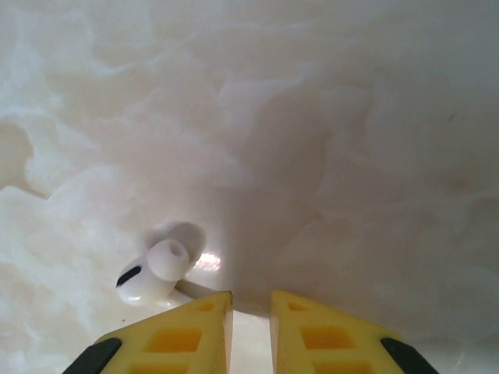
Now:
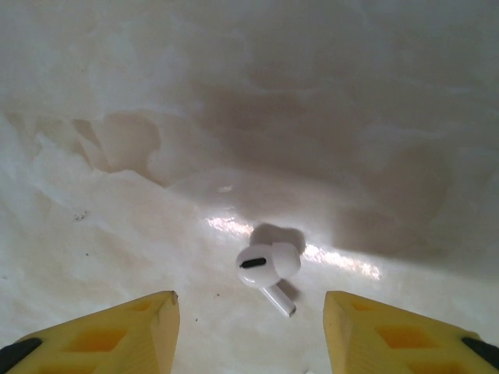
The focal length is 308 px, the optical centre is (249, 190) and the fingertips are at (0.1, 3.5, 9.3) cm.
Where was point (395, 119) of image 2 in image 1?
[248, 72]
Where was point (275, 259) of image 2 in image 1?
[151, 264]
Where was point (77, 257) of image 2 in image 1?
out of view
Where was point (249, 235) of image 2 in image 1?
[137, 239]
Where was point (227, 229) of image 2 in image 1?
[113, 236]
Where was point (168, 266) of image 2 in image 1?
[68, 293]
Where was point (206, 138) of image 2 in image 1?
[72, 135]
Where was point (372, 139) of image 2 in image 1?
[230, 101]
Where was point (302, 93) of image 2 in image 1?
[150, 63]
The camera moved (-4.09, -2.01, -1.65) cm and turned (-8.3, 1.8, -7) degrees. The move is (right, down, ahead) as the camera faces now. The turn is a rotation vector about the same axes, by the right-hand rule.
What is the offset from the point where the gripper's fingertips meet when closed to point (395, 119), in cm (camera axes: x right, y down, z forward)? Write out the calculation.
Same point in image 1: (248, 72)
Lens distortion: small
Corrected for the turn = (248, 72) rotated by (8.3, -1.8, 7) degrees = (256, 18)
Parallax in x = 256 − 395 = -139 px
Pixels from centre = 256 − 249 = 7 px
Depth = (focal length × move right − pixels from centre × move ahead) ÷ parallax = (308 × (-4.09) − 7 × (-1.65)) ÷ (-139) = (-1259.72 − (-11.55)) ÷ (-139) = -1248.17 ÷ (-139) = 9.0 cm
Right of the camera = (x − centre x) × depth ÷ focal length = (395 − 249) × 9.0 ÷ 308 = 4.3 cm
Down from the camera = (y − centre y) × depth ÷ focal length = (119 − 190) × 9.0 ÷ 308 = -2.1 cm
Offset = (right, down, depth) − fingertips = (4.3, -2.1, 9.0) − (0.1, 3.5, 9.3) = (4.2, -5.6, -0.3) cm
Between the fingers? no
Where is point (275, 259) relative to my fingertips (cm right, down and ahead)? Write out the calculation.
Same point in image 1: (151, 264)
Lens distortion: small
Corrected for the turn = (151, 264) rotated by (8.3, -1.8, 7) degrees = (137, 206)
Parallax in x = 137 − 275 = -138 px
Pixels from centre = 137 − 249 = -112 px
Depth = (focal length × move right − pixels from centre × move ahead) ÷ parallax = (308 × (-4.09) − (-112) × (-1.65)) ÷ (-138) = (-1259.72 − 184.8) ÷ (-138) = -1444.52 ÷ (-138) = 10.5 cm
Right of the camera = (x − centre x) × depth ÷ focal length = (275 − 249) × 10.5 ÷ 308 = 0.9 cm
Down from the camera = (y − centre y) × depth ÷ focal length = (259 − 190) × 10.5 ÷ 308 = 2.4 cm
Offset = (right, down, depth) − fingertips = (0.9, 2.4, 10.5) − (0.1, 3.5, 9.3) = (0.8, -1.1, 1.2) cm
Between the fingers? maybe
